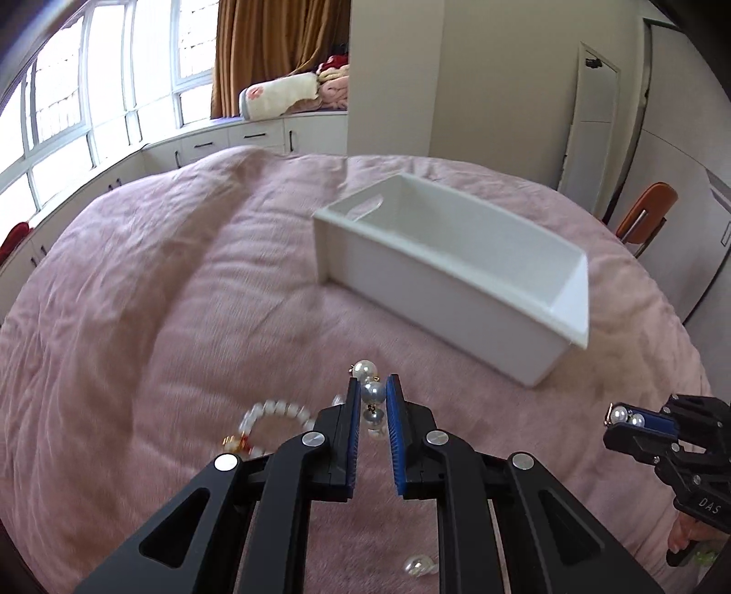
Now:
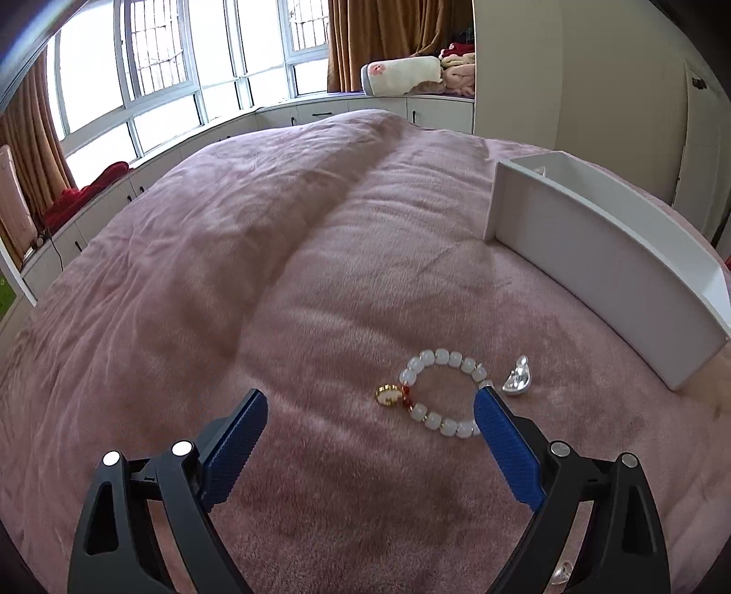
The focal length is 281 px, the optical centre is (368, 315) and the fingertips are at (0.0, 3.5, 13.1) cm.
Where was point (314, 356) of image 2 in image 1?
[180, 421]
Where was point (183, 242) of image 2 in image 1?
[79, 326]
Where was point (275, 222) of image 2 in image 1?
[142, 303]
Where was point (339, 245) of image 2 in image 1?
[189, 319]
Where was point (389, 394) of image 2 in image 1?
[231, 444]
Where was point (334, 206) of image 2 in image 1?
[190, 274]
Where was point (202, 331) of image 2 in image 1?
[106, 411]
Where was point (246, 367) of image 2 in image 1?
[141, 436]
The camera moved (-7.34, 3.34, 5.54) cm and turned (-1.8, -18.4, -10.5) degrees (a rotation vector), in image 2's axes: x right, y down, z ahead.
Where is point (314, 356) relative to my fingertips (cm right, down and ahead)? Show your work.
Same point in image 1: (180, 421)
Lens distortion: too large to triangulate
Depth: about 18.6 cm
Right of the camera = (x - centre x) * depth / focal length = (314 - 368) * 18.6 / 281 = -3.6 cm
Down from the camera = (y - centre y) * depth / focal length = (356 - 315) * 18.6 / 281 = 2.7 cm
Offset = (right, down, depth) - fingertips = (-3.6, 2.7, 18.6) - (0.0, 3.5, 13.1) = (-3.6, -0.8, 5.5) cm
If I closed now, would that point be between the fingertips? no
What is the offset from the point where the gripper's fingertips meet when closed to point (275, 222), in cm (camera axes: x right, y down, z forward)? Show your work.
Same point in image 1: (142, 303)
Lens distortion: too large to triangulate
Depth: about 27.4 cm
Right of the camera: about -9.8 cm
Down from the camera: about -9.8 cm
Offset = (right, down, depth) - fingertips = (-9.8, -9.8, 27.4) - (0.0, 3.5, 13.1) = (-9.8, -13.3, 14.3) cm
If I closed now, would that point be between the fingertips? no
